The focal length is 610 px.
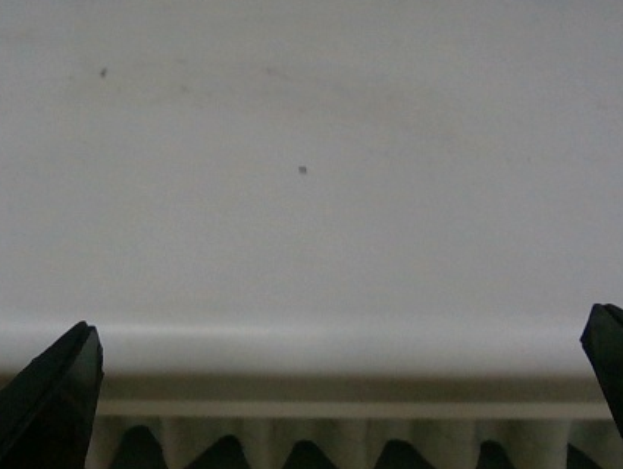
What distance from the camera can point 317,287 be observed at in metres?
0.29

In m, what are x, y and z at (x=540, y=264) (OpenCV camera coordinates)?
(0.115, 0.015, 0.315)

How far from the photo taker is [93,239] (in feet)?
1.04

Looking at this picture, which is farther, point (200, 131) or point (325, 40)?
point (325, 40)

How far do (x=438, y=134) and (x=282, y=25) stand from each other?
218 mm

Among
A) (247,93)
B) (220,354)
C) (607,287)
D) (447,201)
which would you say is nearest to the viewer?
(220,354)

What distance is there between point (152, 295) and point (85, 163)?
0.14 metres

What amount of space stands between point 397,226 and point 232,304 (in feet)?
0.34

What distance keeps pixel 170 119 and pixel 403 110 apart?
169 millimetres

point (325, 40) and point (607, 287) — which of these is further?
point (325, 40)

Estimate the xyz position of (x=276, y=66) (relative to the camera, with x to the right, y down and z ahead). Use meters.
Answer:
(-0.029, -0.138, 0.485)

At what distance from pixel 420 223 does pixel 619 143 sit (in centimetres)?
17.2

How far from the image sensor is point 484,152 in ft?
1.31

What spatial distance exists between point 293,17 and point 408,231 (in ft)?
1.05

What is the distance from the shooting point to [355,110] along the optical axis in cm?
43.9

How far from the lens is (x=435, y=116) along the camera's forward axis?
0.43 m

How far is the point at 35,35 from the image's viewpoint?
52.6cm

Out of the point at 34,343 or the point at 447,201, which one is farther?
the point at 447,201

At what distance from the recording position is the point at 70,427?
0.293ft

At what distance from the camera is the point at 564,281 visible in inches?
12.01

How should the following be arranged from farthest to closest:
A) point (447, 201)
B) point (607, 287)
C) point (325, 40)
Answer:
point (325, 40), point (447, 201), point (607, 287)

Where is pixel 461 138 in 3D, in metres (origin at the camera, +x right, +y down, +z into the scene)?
(0.100, -0.064, 0.409)

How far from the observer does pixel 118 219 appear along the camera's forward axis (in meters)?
0.33
